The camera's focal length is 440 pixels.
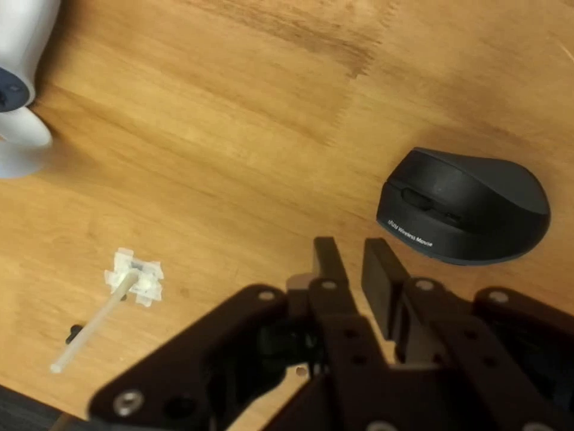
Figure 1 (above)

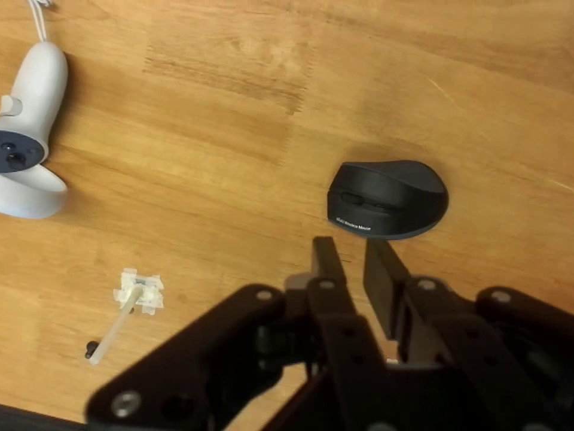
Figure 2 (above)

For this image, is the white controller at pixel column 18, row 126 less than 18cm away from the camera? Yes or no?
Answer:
No.
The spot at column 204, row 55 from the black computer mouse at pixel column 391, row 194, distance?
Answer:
Around 19.4cm.
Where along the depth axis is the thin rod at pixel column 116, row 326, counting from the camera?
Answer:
Around 37.6cm.
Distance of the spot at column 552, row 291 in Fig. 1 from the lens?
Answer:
Around 31.3cm.
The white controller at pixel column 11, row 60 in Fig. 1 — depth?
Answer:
Around 26.5cm.
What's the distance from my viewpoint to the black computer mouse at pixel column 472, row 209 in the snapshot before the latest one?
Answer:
Around 25.9cm.
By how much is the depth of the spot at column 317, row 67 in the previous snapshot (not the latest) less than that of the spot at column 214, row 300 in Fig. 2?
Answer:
15.0cm.
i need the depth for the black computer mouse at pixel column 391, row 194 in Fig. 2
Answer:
Around 35.9cm.
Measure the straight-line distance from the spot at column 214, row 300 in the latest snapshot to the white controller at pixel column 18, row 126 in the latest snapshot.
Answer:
Around 22.8cm.
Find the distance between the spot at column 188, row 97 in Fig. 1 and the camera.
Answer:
Around 29.6cm.
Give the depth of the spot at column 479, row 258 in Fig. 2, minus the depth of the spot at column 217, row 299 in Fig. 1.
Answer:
7.0cm.
